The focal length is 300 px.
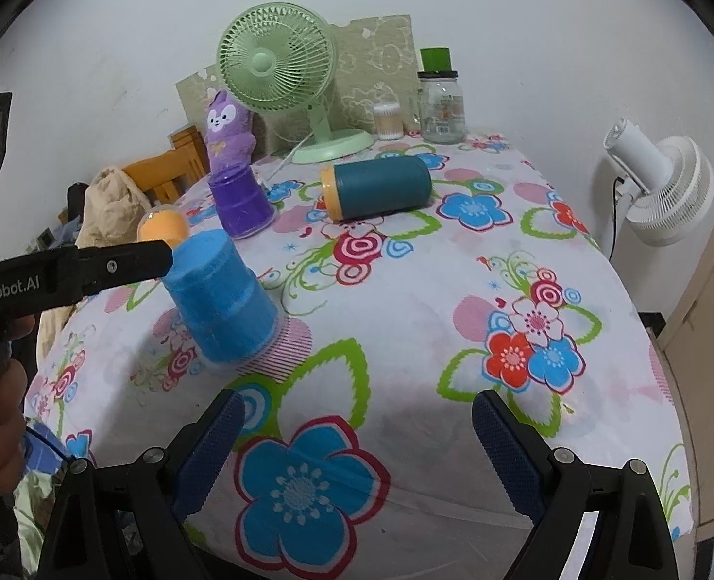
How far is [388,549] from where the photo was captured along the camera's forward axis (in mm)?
97

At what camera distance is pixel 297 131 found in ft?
2.112

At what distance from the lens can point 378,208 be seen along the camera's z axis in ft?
0.979

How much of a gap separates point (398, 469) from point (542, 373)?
0.101 meters

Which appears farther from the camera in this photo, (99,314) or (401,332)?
(99,314)

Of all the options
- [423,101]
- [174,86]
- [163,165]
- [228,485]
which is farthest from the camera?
[163,165]

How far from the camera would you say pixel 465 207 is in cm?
29.9

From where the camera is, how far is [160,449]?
0.064 m

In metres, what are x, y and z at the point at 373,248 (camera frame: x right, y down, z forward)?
(0.015, -0.037, 0.268)

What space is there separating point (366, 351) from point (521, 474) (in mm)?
130

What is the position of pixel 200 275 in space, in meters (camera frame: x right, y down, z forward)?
(-0.088, -0.009, 0.153)

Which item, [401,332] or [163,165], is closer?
[401,332]

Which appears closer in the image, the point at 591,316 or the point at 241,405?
the point at 241,405

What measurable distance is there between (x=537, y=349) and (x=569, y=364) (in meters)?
0.024

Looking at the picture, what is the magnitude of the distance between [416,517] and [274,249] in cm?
27.1

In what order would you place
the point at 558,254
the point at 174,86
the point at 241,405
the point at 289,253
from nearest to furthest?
the point at 241,405 → the point at 558,254 → the point at 289,253 → the point at 174,86

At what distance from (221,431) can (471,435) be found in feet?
0.389

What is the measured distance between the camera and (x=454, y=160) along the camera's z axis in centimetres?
41.2

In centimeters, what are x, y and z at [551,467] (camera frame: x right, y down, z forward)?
(5.4, 4.8, 5.9)

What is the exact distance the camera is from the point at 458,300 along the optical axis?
203mm

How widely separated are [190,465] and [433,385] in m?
0.132

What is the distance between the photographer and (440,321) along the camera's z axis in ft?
0.632

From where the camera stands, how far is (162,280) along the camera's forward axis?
15.5 cm
